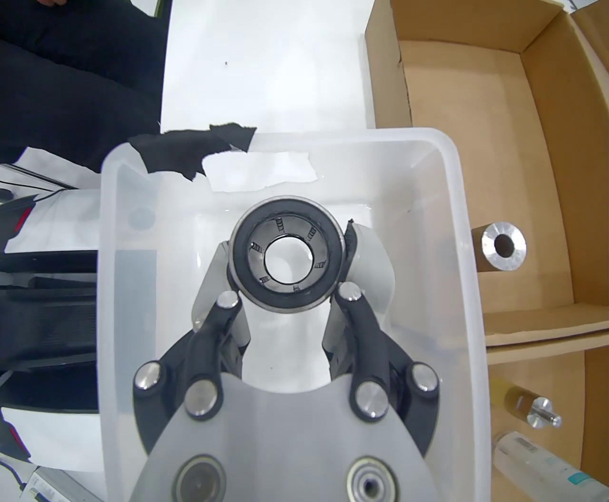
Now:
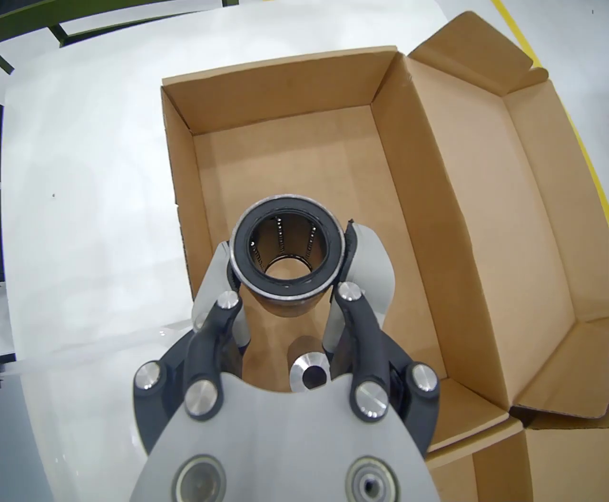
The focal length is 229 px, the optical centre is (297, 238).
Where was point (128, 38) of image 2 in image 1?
out of view
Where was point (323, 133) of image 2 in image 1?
[483, 65]
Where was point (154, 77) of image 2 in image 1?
out of view
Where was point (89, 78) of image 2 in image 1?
out of view
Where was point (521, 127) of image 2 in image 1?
out of view
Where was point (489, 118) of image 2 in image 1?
out of view
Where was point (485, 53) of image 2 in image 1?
out of view
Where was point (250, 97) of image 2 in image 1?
[442, 11]
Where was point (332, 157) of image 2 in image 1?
[491, 86]
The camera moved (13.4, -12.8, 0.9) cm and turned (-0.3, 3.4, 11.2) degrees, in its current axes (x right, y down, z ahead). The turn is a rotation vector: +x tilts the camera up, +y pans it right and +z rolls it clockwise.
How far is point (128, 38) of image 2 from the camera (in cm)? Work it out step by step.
Match in image 1: out of view, so can't triangulate
Depth by eye ~ 25.8 cm
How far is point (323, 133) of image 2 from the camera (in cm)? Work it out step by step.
Match in image 1: (483, 65)
Lens distortion: too large to triangulate
Depth by eye ~ 24.8 cm
